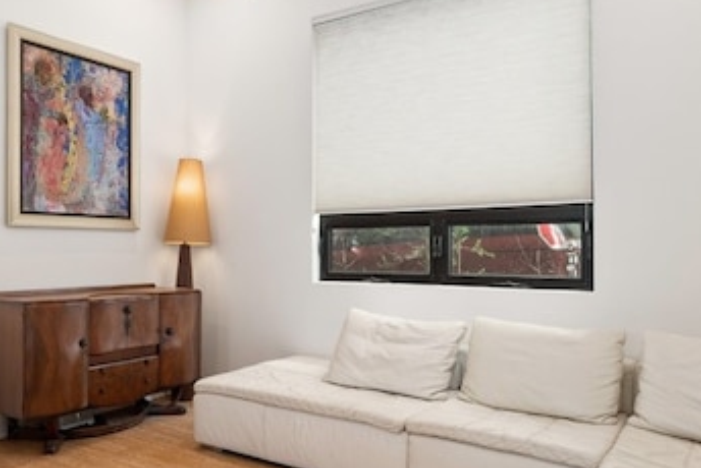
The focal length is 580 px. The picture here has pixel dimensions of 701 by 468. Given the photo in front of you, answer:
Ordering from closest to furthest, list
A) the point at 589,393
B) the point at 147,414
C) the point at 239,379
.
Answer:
the point at 589,393 < the point at 239,379 < the point at 147,414

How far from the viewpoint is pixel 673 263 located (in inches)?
119

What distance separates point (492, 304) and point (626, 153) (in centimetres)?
105

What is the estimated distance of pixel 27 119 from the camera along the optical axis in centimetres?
353

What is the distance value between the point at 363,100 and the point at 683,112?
1789 millimetres

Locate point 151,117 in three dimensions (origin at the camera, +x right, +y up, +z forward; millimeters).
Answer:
(-1542, 895, 4404)

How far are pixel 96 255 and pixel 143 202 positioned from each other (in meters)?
0.57

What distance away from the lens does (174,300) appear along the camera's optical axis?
390 centimetres

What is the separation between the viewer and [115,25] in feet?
13.5

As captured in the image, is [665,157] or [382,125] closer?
[665,157]

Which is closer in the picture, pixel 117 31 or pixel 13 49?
pixel 13 49

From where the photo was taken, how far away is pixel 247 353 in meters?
4.33

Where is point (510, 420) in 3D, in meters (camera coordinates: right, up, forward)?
(0.72, -0.86, 2.75)

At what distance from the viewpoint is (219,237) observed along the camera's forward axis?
4496 millimetres

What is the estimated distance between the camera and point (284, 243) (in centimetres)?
419

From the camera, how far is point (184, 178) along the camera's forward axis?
175 inches

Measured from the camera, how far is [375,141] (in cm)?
388

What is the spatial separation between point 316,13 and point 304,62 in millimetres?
330

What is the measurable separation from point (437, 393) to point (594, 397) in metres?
0.74

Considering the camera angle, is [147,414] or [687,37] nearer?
[687,37]

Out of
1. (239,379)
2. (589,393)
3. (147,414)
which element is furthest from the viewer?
(147,414)

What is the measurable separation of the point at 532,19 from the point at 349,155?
52.6 inches

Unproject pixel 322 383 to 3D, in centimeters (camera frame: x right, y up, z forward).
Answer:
(-17, -86, 331)
